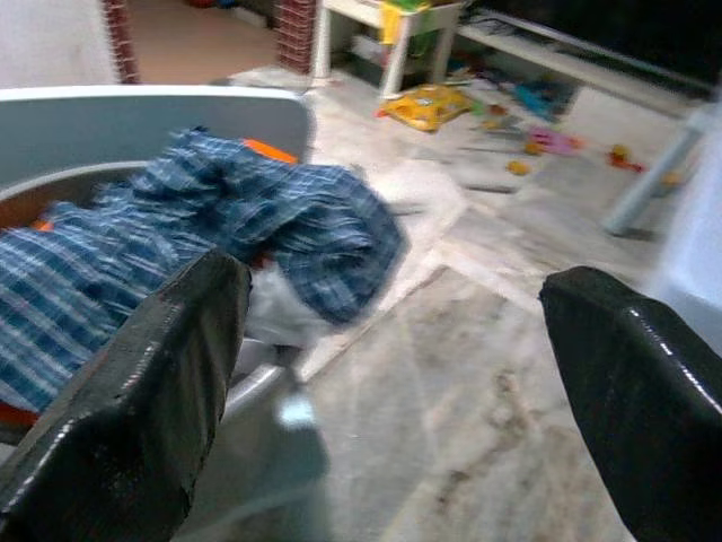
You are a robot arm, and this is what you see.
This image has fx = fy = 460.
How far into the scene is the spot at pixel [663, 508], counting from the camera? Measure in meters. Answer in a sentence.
The spot at pixel [663, 508] lies at roughly 0.065 meters from the camera.
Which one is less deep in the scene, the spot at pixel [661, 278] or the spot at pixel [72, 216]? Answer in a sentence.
The nearer to the camera, of the spot at pixel [661, 278] and the spot at pixel [72, 216], is the spot at pixel [661, 278].
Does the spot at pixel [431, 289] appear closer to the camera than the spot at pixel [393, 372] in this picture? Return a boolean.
False
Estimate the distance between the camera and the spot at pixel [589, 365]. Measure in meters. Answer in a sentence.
The camera sees the spot at pixel [589, 365] at a depth of 0.082 meters.
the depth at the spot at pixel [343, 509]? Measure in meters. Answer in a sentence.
The estimated depth of the spot at pixel [343, 509] from the camera is 0.850 meters.
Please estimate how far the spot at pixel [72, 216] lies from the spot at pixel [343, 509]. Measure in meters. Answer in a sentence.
A straight line from the spot at pixel [72, 216] to the spot at pixel [343, 509] would be 0.719 meters long.
